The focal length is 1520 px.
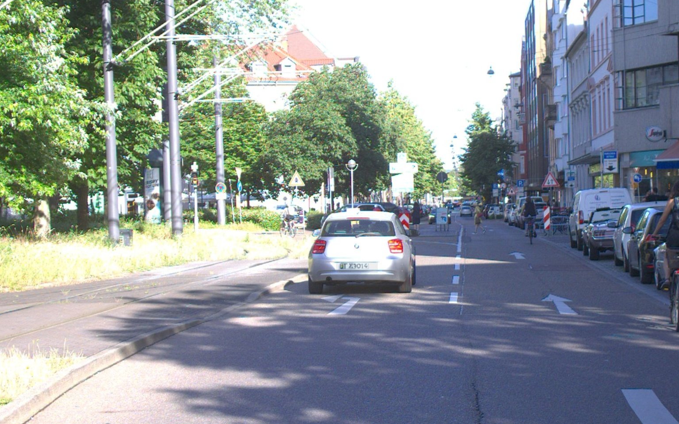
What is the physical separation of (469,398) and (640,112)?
62.1m

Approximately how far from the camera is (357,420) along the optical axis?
35.6ft

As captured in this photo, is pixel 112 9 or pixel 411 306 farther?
pixel 112 9

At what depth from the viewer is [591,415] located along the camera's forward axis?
11.0 m

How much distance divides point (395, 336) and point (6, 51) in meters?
17.9

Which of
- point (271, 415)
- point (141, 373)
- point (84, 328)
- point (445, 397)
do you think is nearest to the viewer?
point (271, 415)

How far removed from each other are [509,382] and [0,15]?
19.5 m

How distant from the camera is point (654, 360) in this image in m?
14.8

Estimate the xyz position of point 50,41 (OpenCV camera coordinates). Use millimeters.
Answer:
(-5909, -3456, 31072)

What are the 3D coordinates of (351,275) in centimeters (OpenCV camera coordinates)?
(19, 105, 2500)

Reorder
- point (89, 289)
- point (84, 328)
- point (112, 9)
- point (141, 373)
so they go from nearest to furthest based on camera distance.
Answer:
1. point (141, 373)
2. point (84, 328)
3. point (89, 289)
4. point (112, 9)

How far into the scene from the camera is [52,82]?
32494 millimetres

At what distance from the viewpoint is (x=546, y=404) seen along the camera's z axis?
458 inches

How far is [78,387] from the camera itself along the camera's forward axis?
12.4 m

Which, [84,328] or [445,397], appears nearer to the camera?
[445,397]

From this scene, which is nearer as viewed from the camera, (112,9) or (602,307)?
(602,307)

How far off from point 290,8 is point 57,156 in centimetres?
3726

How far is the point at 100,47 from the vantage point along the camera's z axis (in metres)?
42.6

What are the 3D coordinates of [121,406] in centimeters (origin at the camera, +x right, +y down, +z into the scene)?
(-166, 148, 1156)

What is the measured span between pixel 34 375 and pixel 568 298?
13.3 m

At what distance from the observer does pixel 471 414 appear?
36.4ft

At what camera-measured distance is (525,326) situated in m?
18.7

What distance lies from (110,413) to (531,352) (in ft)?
19.2
